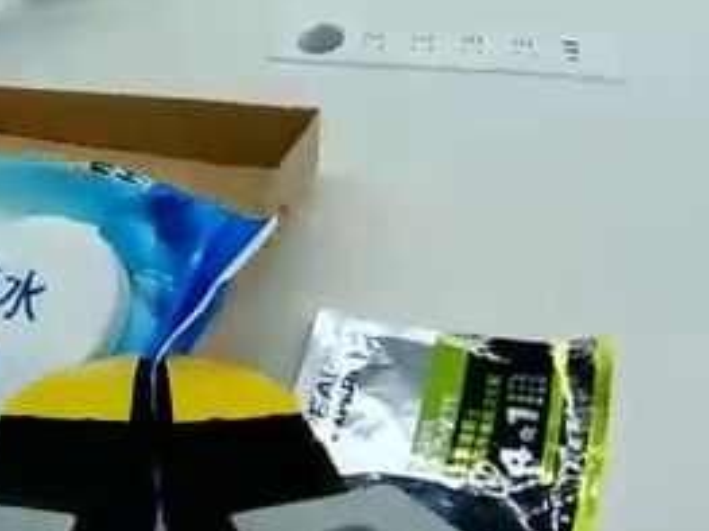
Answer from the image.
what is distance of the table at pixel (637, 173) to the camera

about 342 mm

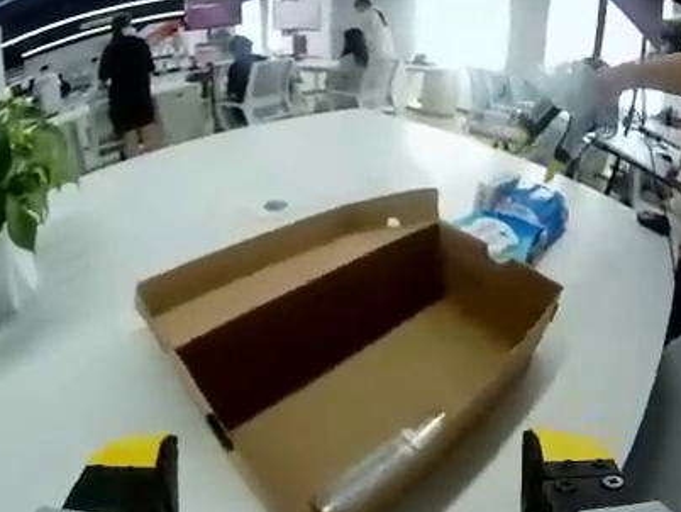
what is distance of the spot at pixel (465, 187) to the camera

about 682 mm

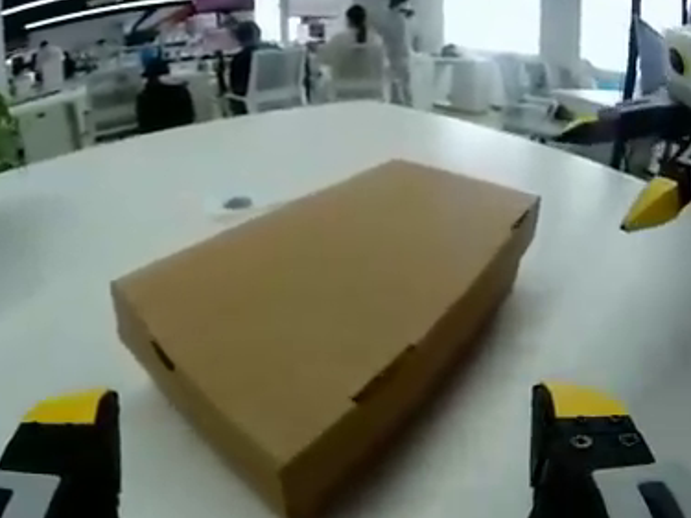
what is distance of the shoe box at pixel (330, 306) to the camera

about 191 mm

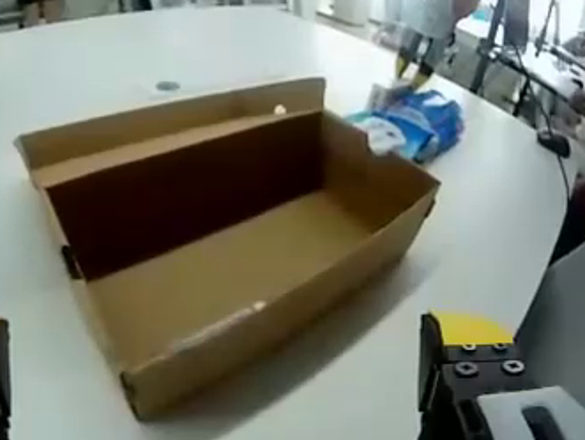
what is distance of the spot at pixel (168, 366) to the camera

about 170 mm

